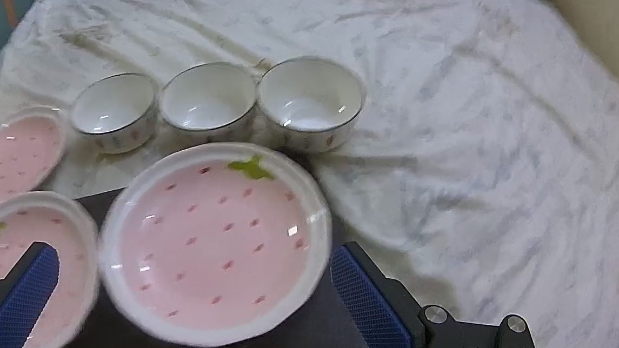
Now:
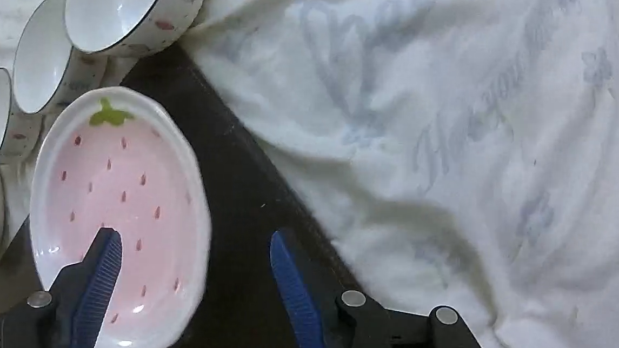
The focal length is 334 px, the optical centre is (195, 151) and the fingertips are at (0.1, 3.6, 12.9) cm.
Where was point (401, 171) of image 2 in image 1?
[431, 264]
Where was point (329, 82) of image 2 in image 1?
[405, 214]
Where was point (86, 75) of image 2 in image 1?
[238, 133]
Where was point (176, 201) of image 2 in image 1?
[284, 246]
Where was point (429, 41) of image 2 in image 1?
[457, 212]
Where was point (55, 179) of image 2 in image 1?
[160, 185]
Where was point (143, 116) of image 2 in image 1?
[287, 182]
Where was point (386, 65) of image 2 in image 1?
[434, 215]
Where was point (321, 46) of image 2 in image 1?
[408, 195]
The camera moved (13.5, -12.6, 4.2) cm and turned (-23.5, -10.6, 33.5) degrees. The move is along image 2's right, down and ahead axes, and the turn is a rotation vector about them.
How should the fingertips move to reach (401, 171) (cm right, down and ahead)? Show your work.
Match in image 1: (431, 264)
Lens distortion: too large to triangulate
Depth ≈ 12.5 cm
Right of the camera ≈ 9.0 cm
Down from the camera ≈ 0.9 cm
From the fingertips = (right, down, depth) - fingertips = (9.0, 0.9, 12.5) - (0.1, 3.6, 12.9) = (8.9, -2.7, -0.4) cm
Between the fingers? no
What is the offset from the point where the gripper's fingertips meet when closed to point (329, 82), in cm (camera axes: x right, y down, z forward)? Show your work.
Match in image 1: (405, 214)
Lens distortion: too large to triangulate
Depth ≈ 15.2 cm
Right of the camera ≈ 6.6 cm
Down from the camera ≈ -3.4 cm
From the fingertips = (right, down, depth) - fingertips = (6.6, -3.4, 15.2) - (0.1, 3.6, 12.9) = (6.5, -7.0, 2.3) cm
Between the fingers? no
